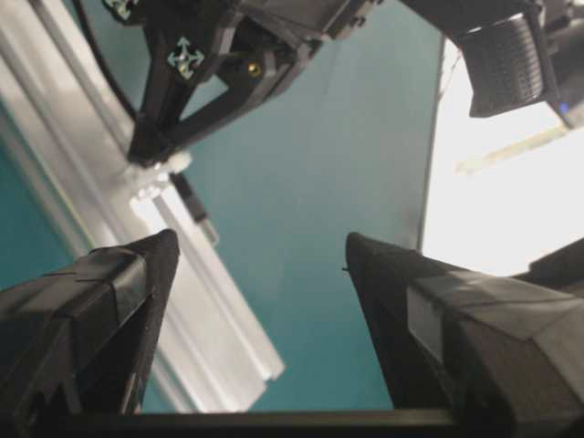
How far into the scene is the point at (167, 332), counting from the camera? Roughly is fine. 29 centimeters
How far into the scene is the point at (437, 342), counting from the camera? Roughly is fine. 10 centimeters
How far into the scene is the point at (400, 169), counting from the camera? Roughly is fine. 51 centimeters
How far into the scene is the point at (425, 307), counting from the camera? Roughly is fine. 11 centimeters
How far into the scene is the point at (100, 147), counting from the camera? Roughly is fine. 29 centimeters
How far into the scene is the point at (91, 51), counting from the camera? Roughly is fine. 31 centimeters
